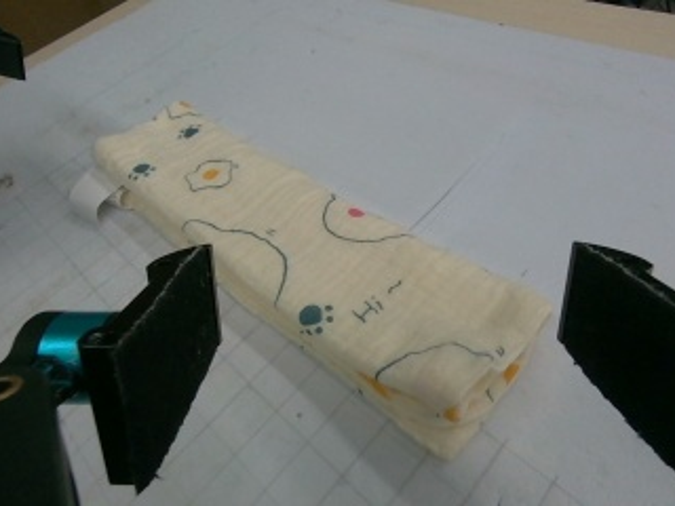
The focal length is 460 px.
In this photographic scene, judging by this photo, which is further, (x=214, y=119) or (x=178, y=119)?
(x=214, y=119)

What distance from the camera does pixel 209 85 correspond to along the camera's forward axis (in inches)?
14.90

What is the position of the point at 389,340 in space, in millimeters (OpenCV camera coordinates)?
(20, 33, 175)

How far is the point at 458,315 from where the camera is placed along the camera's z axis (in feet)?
0.597

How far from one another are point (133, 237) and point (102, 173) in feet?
0.181

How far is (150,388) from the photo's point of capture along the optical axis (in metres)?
0.072

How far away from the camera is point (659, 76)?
27.4 cm

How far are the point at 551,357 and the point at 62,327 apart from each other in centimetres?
17.4

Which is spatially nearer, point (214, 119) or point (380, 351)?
point (380, 351)

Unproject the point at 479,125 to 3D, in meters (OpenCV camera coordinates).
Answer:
(0.087, -0.078, 0.279)

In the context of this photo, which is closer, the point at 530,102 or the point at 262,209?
the point at 262,209

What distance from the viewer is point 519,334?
168 mm

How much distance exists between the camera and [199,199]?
25.3 cm

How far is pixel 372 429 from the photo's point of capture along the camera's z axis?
18.1cm

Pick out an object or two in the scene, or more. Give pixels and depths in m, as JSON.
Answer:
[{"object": "cloth", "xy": [317, 262], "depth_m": 0.211}]

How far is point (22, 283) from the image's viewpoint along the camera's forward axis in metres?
0.277

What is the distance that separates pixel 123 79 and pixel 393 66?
251mm

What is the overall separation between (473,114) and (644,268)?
0.732ft
